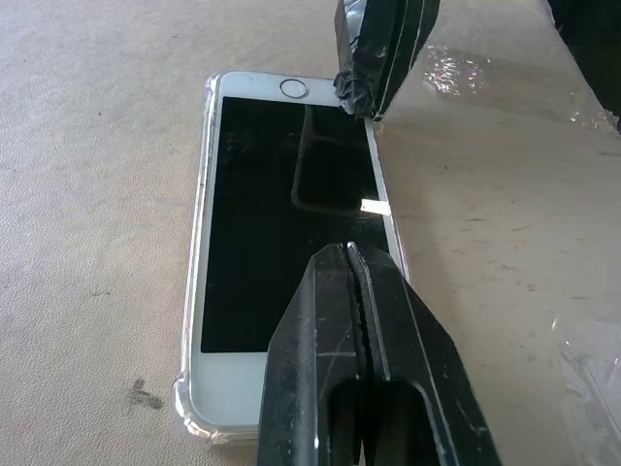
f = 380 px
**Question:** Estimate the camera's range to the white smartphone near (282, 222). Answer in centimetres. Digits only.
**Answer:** 11.4

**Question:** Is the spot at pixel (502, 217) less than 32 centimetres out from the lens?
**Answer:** Yes.

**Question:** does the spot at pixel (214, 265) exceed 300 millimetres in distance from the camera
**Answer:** No.

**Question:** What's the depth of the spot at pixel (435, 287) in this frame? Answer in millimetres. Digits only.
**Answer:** 117

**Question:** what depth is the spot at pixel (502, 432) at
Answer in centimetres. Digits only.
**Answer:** 9.5

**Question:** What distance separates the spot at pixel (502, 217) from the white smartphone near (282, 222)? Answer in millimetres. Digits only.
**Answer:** 80

